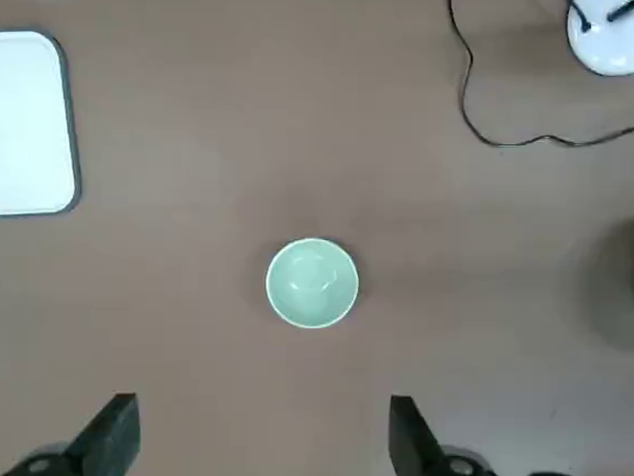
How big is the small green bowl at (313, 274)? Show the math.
Real span ≈ 12.8 cm
Edges: (265, 283), (358, 283)
Apparent span = 358 - 265 = 93 px
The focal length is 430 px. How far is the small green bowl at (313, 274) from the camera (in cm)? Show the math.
Depth = focal length · real span / apparent span = 430 · 12.8 / 93 = 59.2 cm
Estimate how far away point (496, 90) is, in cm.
56.8
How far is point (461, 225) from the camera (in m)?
0.60
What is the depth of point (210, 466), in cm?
66.8
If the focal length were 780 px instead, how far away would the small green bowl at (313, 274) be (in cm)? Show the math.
Depth = focal length · real span / apparent span = 780 · 12.8 / 93 = 107.4 cm
